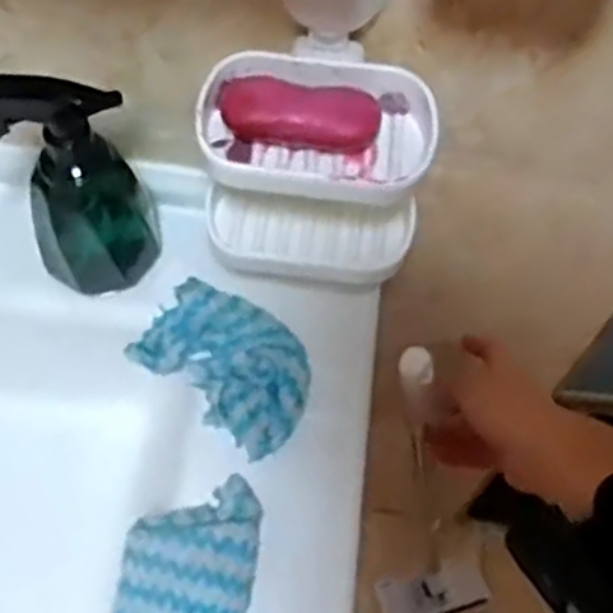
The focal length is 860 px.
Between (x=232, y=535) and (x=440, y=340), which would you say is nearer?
(x=232, y=535)

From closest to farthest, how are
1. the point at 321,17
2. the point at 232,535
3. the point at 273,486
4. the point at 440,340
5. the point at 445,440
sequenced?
the point at 321,17, the point at 232,535, the point at 273,486, the point at 445,440, the point at 440,340

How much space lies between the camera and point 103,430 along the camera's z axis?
27.43 inches

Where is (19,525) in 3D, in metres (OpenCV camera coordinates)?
(-0.231, 0.175, 0.709)

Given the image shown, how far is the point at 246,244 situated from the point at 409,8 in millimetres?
182

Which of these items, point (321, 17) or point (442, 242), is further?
point (442, 242)

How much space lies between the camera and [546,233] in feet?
2.226

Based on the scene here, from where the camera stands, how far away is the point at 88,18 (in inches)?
20.72

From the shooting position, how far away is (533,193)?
2.084 ft

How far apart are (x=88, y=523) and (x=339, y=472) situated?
0.799ft

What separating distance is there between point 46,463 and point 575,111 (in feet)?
1.594

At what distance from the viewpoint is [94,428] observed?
0.698 m

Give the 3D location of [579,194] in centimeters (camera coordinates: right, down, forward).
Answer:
(20.0, -8.3, 63.1)

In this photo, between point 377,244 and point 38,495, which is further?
point 38,495

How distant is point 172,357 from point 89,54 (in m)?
0.212

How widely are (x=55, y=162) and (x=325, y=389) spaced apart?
9.19 inches

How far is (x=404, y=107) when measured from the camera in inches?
19.96

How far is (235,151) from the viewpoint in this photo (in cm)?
49.7

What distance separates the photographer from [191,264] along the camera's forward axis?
25.09 inches

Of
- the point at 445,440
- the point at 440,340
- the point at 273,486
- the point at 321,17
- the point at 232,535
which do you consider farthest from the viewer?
the point at 440,340

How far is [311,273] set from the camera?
1.841 ft

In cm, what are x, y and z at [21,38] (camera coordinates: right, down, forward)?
(-18.8, -17.6, 54.8)
